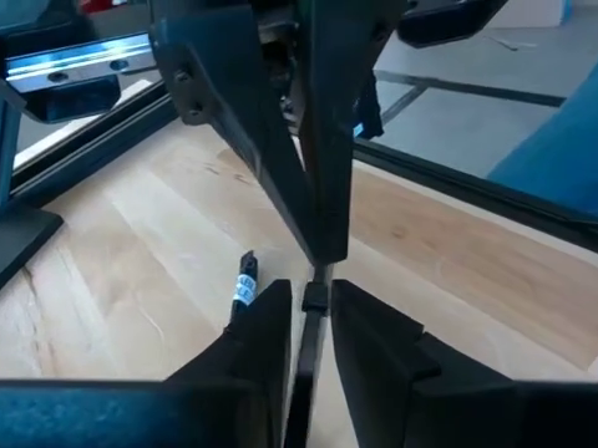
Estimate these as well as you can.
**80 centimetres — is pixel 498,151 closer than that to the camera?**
no

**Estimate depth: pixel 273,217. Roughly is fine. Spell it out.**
twenty-six centimetres

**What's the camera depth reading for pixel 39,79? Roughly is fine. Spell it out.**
twelve centimetres

